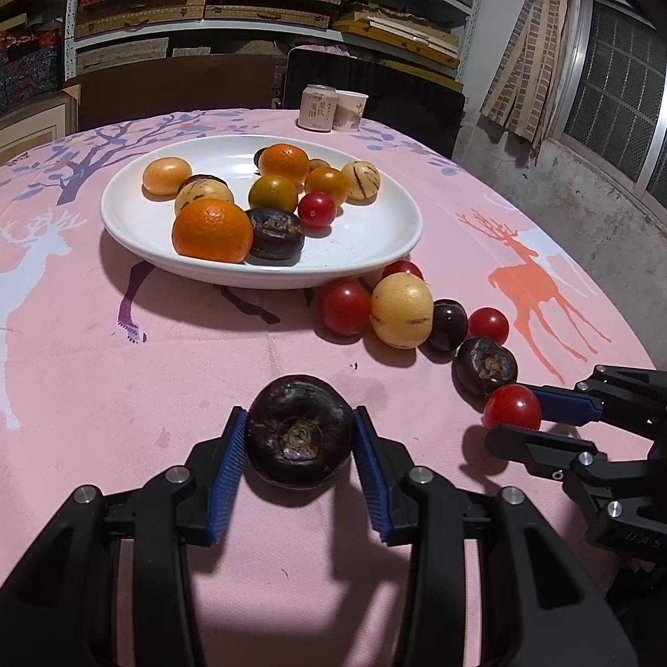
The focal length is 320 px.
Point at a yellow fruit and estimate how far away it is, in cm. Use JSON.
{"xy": [400, 297], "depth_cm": 15.1}
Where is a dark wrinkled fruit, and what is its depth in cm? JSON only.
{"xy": [298, 425], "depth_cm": 10.9}
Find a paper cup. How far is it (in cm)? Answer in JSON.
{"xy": [349, 102], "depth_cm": 46.5}
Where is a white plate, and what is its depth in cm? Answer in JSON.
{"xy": [380, 232], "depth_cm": 24.0}
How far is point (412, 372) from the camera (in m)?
0.167
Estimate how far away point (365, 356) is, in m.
0.170
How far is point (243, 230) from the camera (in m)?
0.163
